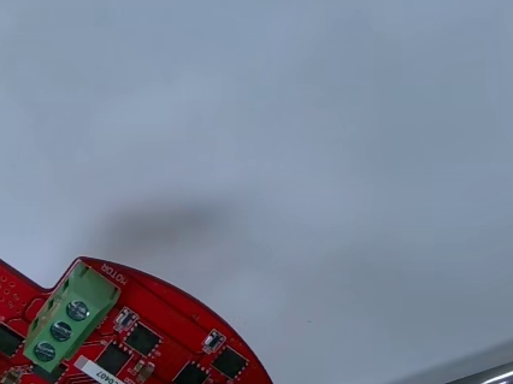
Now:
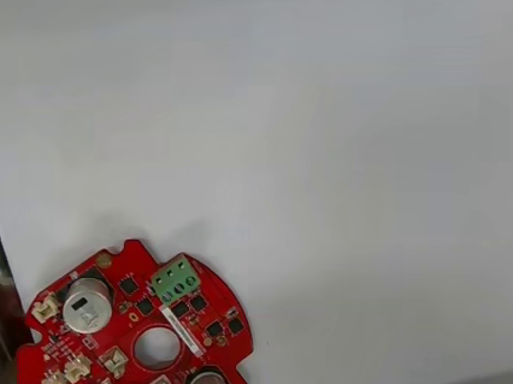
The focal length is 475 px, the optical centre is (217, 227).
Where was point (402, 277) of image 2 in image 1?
[453, 224]
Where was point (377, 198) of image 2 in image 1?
[416, 134]
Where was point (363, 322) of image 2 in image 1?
[411, 280]
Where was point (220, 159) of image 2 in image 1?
[224, 110]
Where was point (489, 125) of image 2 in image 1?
out of view
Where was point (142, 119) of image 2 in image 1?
[125, 74]
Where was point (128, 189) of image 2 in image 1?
[120, 160]
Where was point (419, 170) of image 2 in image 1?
[465, 94]
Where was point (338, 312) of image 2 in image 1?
[382, 273]
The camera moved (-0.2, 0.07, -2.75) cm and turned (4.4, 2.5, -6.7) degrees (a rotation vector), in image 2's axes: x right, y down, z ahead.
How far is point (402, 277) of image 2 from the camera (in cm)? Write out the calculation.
Same point in image 1: (453, 224)
Lens distortion: small
Without the rotation = (453, 224) rotated by (-4.4, -2.5, 6.7) degrees = (425, 286)
Disparity in x = 425 - 402 = 23 px
Pixels from centre = 425 - 217 = 208 px
Depth = (focal length * move right - pixels from centre * move ahead) / disparity = (475 * (-0.2) - 208 * (-2.75)) / 23 = (-95 - (-572)) / 23 = 477 / 23 = 20.7 cm
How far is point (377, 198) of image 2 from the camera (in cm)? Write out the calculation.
Same point in image 1: (416, 134)
Lens distortion: small
Without the rotation = (416, 134) rotated by (-4.4, -2.5, 6.7) degrees = (397, 194)
Disparity in x = 397 - 377 = 20 px
Pixels from centre = 397 - 217 = 180 px
Depth = (focal length * move right - pixels from centre * move ahead) / disparity = (475 * (-0.2) - 180 * (-2.75)) / 20 = (-95 - (-495)) / 20 = 400 / 20 = 20.0 cm
